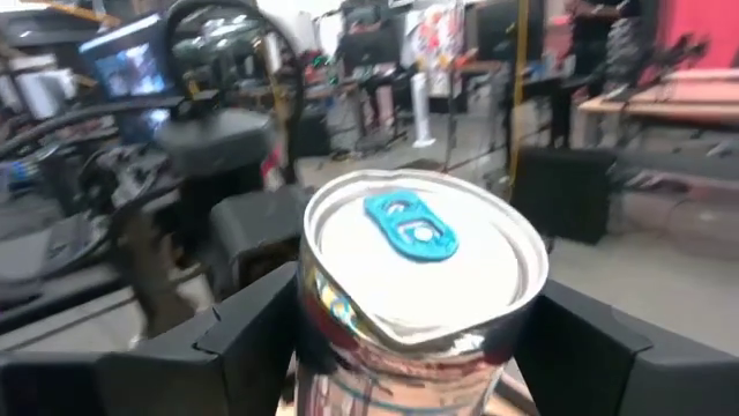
The distance between the lens and the can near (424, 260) is 79mm.
Going by the hand-eye camera, the hand must shift toward the can up.
